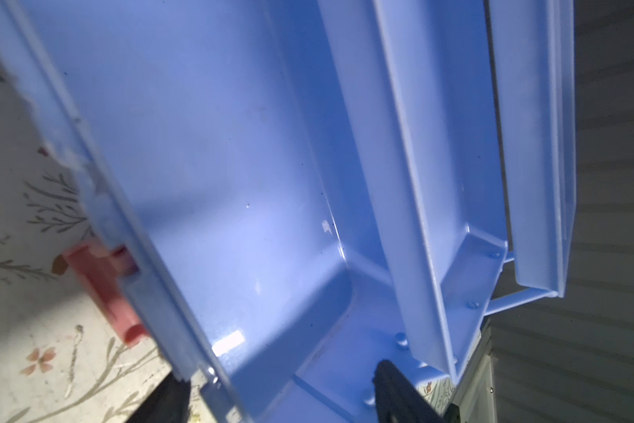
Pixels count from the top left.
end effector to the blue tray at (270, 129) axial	121mm
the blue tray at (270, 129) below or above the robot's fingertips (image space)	above
